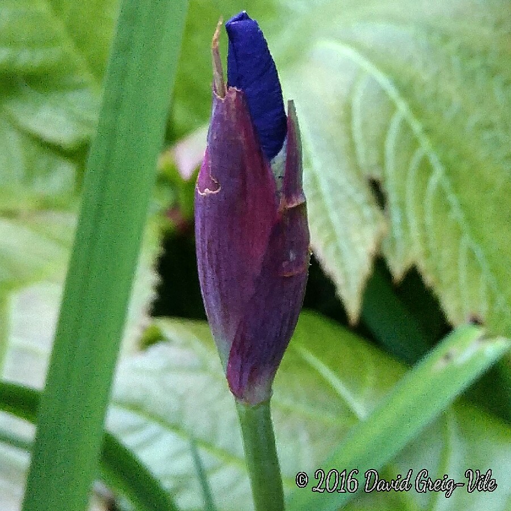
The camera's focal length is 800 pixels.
Can you tell how far the purple bud sheath is from the camera? -> 13.8 centimetres
I need to know: is the dried bract tip at pixel [217, 63] nearer the camera than pixel [273, 334] is? Write 1 for yes and 0 for no. -> 1
Determine whether pixel [120, 72] is positioned farther from the camera than pixel [276, 297]. Write 1 for yes and 0 for no. -> 0
